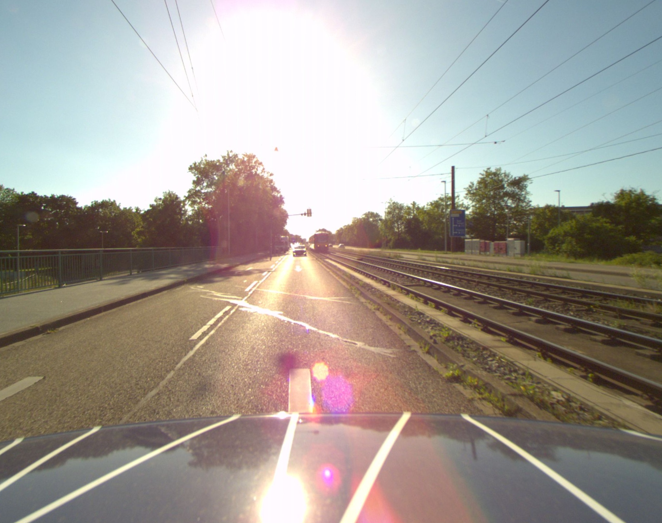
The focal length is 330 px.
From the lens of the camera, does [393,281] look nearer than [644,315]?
No

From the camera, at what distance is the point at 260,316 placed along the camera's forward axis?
25.4 ft

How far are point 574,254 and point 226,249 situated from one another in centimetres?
3497

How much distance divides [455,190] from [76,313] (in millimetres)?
43223

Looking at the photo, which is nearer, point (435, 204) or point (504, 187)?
point (504, 187)

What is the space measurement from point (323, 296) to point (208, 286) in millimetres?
5763

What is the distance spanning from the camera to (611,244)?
2519 cm

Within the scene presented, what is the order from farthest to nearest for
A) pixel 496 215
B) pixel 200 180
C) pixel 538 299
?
pixel 496 215 → pixel 200 180 → pixel 538 299

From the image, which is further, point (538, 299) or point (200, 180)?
point (200, 180)

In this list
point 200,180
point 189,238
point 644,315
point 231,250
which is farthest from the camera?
point 231,250

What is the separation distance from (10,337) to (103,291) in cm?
575

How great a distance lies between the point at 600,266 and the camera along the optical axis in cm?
2006

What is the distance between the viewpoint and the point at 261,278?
16.3m

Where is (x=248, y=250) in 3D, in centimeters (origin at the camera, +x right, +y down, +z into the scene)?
(-1404, -186, 5342)

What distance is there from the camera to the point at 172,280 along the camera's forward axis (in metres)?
13.9

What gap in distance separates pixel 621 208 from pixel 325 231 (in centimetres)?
3710

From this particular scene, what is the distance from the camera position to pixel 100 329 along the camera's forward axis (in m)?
6.53

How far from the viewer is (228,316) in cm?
771

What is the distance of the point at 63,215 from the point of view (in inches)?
2469

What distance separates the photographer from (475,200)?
57.7 m

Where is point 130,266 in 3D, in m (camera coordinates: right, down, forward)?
(-10.04, 0.23, 15.45)

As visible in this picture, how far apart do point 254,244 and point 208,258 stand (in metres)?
32.5

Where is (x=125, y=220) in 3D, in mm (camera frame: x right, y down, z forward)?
(-46314, -9180, 68834)
